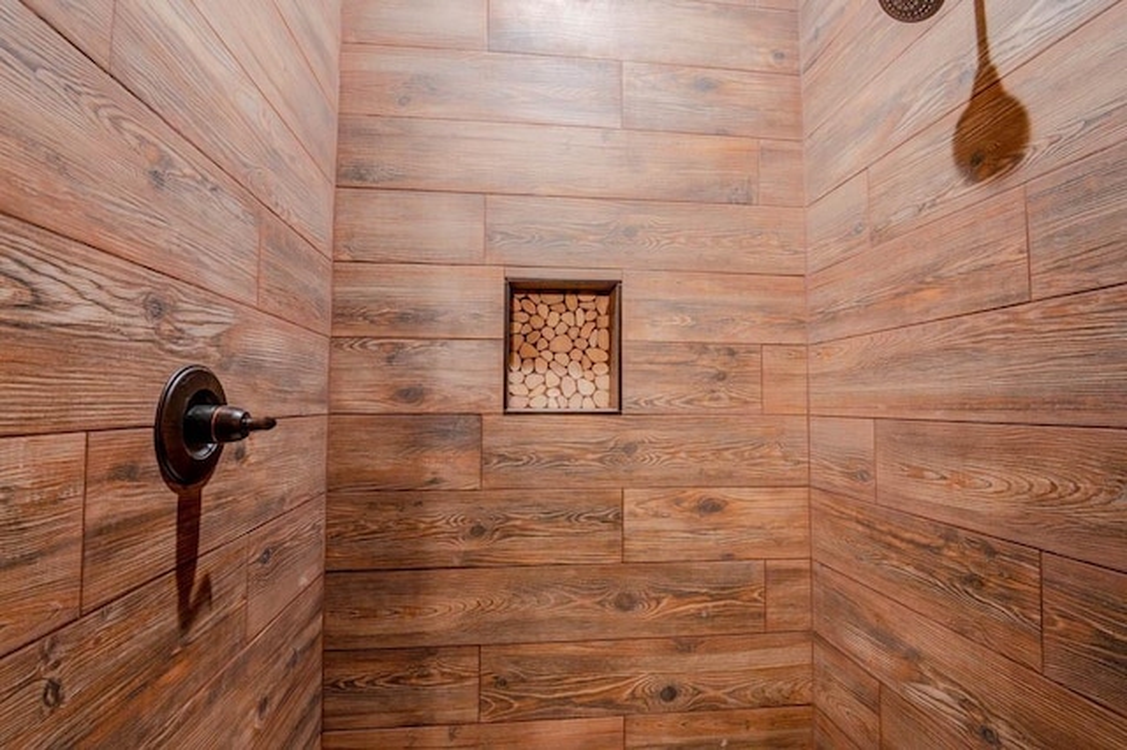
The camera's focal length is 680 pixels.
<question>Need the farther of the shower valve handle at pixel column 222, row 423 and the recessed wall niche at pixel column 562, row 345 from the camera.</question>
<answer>the recessed wall niche</answer>
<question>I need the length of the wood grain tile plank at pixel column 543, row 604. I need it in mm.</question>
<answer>approximately 1048 mm</answer>
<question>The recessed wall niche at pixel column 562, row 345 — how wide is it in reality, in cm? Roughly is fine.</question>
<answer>approximately 28 cm</answer>
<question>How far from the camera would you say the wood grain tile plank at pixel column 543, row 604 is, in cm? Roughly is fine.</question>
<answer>approximately 163 cm</answer>
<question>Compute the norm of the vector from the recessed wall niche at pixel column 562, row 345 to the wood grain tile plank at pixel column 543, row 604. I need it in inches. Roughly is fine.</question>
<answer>approximately 25 in</answer>
